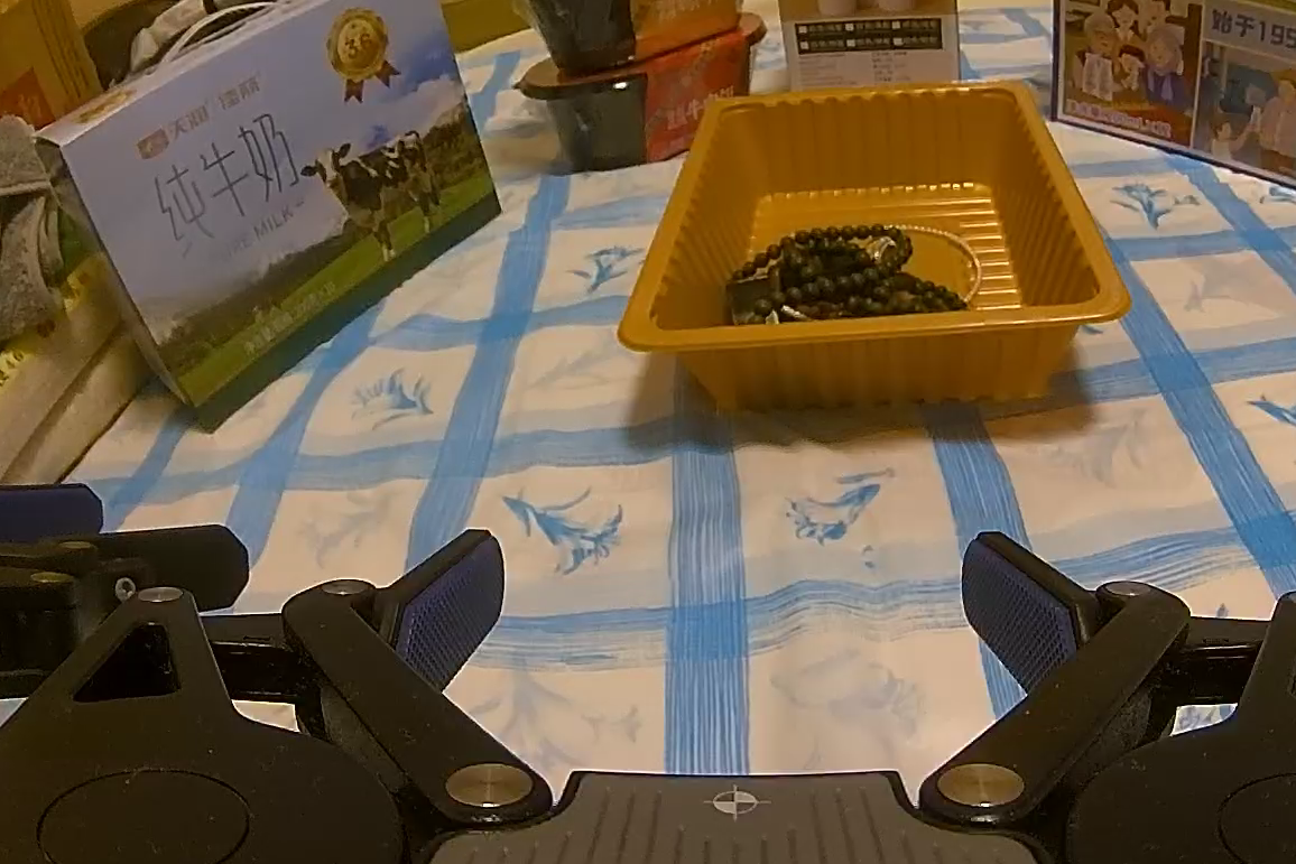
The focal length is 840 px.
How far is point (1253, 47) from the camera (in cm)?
47.1
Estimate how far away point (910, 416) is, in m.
0.38
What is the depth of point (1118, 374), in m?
0.38
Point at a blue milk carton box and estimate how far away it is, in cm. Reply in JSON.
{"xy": [259, 186], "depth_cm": 44.3}
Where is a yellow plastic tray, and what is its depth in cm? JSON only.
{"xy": [969, 161], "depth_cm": 53.8}
